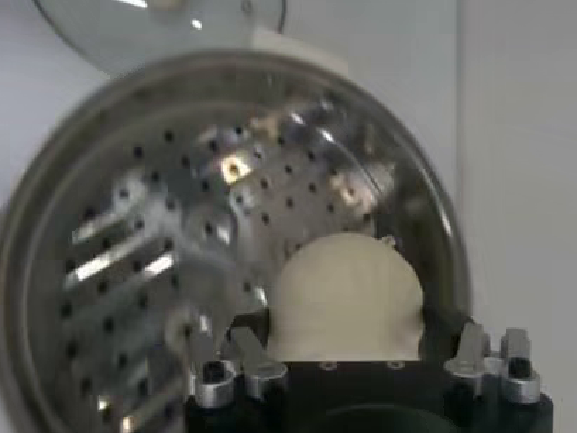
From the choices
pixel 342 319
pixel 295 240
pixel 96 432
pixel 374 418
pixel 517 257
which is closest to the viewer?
pixel 374 418

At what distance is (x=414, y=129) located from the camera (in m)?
0.613

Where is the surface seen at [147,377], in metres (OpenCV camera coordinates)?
(-0.092, 0.105, 0.314)

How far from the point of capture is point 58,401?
11.50 inches

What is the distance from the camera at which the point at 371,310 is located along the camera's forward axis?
21.0 cm

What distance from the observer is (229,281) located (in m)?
0.344

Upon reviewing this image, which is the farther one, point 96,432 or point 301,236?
point 301,236

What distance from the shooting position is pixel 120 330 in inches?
12.36

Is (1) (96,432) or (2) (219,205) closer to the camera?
(1) (96,432)

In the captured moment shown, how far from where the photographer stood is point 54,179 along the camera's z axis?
0.287m

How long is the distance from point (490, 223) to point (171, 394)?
428 mm

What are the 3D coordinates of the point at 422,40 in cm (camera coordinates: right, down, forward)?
(19.3, -25.4, 65.1)

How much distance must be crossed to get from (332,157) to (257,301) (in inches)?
5.33

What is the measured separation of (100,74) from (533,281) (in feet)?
1.679

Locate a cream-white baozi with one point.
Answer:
(343,296)

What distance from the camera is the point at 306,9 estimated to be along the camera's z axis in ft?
1.949

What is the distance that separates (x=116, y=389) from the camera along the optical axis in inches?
12.05

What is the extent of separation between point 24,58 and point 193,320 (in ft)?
1.090
